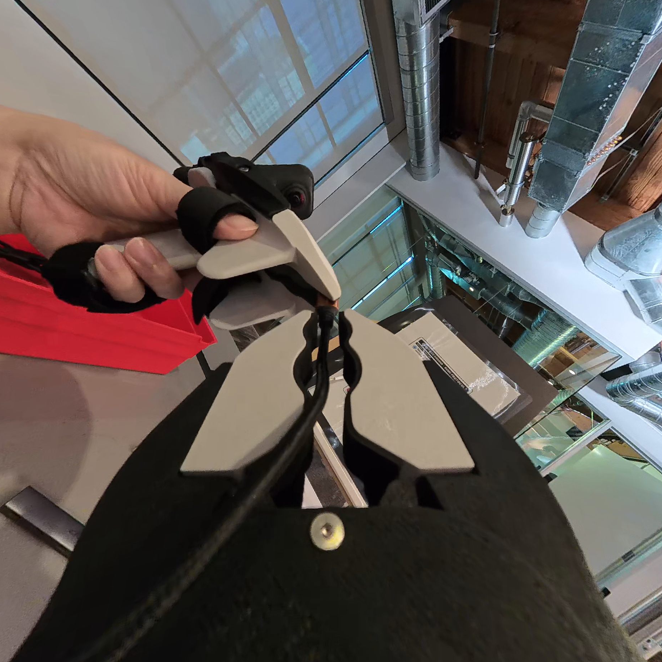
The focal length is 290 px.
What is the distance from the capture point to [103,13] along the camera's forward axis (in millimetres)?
1747

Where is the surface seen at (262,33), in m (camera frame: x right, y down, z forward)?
(-0.529, -2.295, 2.224)

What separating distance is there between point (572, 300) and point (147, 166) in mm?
3117

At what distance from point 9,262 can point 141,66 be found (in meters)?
2.534

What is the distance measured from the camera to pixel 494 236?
2.829m

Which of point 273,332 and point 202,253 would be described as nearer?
point 273,332

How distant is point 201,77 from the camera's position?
221.2 cm

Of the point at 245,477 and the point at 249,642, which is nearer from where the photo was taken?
the point at 249,642

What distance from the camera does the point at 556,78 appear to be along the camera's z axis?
226.0 cm

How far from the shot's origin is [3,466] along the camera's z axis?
23.9 centimetres

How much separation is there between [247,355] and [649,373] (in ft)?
11.271

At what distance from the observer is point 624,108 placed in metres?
1.561

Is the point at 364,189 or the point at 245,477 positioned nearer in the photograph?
the point at 245,477

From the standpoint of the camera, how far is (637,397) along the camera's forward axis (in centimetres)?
252.0

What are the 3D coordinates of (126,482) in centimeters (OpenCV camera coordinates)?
(-4.3, 3.2, 6.1)

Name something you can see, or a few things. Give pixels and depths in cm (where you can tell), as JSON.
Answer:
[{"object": "bagged sheet", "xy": [460, 377]}, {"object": "red bin", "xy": [80, 332], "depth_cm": 31.6}]

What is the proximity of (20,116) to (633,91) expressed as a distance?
2457mm

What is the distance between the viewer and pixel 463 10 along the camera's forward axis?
2.232 meters
